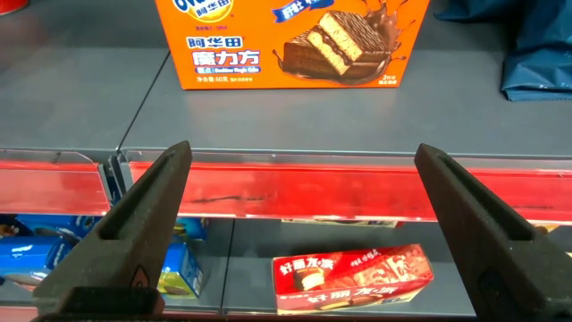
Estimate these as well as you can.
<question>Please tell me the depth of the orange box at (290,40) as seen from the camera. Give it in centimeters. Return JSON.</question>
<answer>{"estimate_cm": 21}</answer>
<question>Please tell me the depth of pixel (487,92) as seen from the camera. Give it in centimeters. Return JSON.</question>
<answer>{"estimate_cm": 23}</answer>
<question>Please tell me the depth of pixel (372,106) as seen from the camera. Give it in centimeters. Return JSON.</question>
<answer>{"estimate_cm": 22}</answer>
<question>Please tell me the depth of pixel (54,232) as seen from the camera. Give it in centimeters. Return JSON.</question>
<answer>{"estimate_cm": 48}</answer>
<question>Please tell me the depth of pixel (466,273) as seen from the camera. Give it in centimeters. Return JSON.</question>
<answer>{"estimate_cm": 9}</answer>
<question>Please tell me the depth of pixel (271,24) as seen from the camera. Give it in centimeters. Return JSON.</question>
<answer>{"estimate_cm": 20}</answer>
